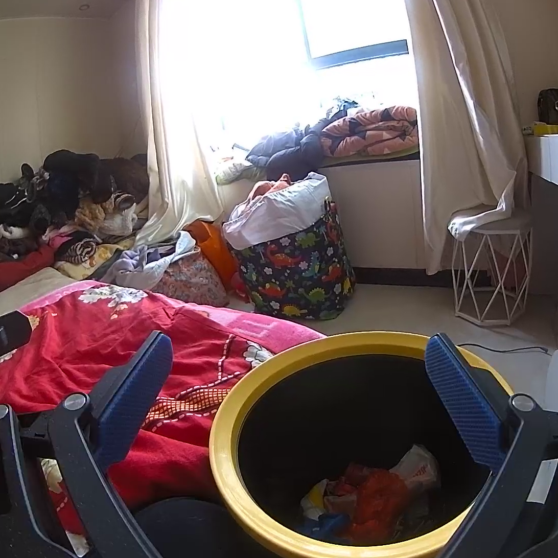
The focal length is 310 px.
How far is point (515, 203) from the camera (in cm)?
99.7
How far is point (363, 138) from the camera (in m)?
1.415
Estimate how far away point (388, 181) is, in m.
1.408
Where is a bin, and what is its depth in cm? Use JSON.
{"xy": [340, 400], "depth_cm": 33.4}
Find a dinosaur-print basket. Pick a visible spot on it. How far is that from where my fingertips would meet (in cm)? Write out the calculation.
Where the fingertips would meet: at (302, 335), depth: about 12.9 cm
Dinosaur-print basket: at (300, 273), depth: about 129.6 cm
Ahead = object depth - fingertip depth = 129.6 - 12.9 = 116.7 cm
Right of the fingertips: about 0.1 cm
Down from the fingertips: about 6.3 cm
Distance = sqrt(ahead^2 + right^2 + down^2) = sqrt(116.7^2 + 0.1^2 + 6.3^2) = 116.9 cm
